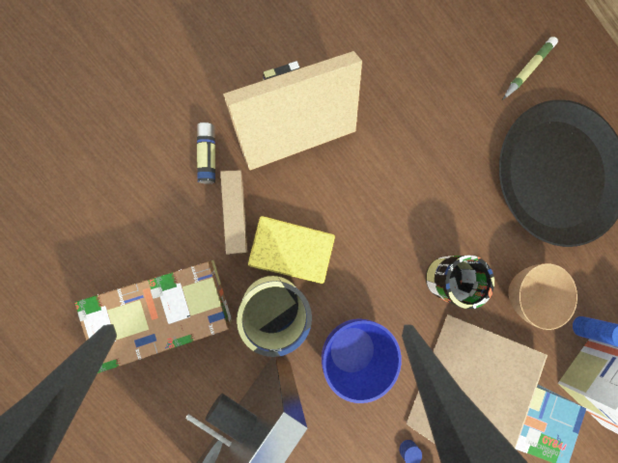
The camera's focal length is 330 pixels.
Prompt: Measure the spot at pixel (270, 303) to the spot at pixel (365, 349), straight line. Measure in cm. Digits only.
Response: 14

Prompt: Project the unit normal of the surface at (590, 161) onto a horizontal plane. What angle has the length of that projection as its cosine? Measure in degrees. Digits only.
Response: 90

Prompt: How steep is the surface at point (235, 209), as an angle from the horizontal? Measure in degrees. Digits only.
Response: 0

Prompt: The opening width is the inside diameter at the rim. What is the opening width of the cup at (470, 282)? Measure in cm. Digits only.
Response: 5

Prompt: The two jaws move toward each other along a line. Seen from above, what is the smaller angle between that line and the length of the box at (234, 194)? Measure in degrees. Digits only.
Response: 85

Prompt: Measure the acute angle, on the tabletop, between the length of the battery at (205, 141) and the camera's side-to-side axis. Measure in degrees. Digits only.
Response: 89

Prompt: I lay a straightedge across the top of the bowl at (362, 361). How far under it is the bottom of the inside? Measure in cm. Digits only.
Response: 4

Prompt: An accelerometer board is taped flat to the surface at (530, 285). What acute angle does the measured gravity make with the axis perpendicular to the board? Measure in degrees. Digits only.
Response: 0

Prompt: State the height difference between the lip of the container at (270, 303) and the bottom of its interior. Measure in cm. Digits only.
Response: 7

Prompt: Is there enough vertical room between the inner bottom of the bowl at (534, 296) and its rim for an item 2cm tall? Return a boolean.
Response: true

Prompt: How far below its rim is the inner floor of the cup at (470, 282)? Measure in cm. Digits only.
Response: 5

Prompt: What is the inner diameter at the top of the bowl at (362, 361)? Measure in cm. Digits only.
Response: 9

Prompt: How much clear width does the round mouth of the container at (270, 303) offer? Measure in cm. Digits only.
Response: 7

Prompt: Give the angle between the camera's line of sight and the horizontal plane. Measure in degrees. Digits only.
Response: 81

